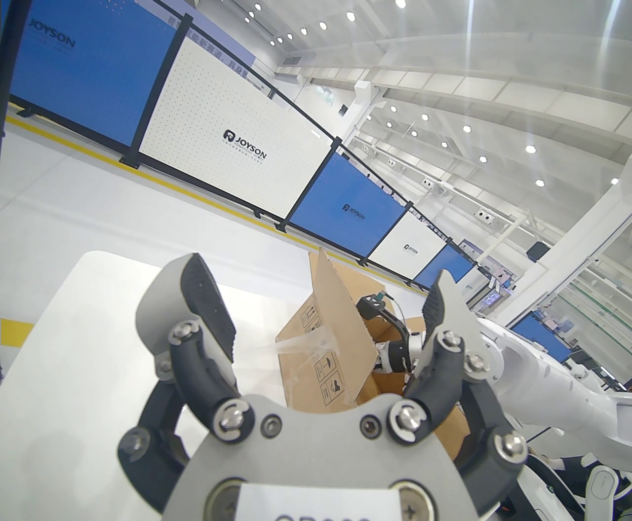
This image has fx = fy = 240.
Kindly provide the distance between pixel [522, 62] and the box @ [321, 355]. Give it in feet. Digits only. 32.2
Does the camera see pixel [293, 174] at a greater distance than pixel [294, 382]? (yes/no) yes
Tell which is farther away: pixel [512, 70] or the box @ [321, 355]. pixel [512, 70]
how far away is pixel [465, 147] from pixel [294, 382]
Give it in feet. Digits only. 35.9
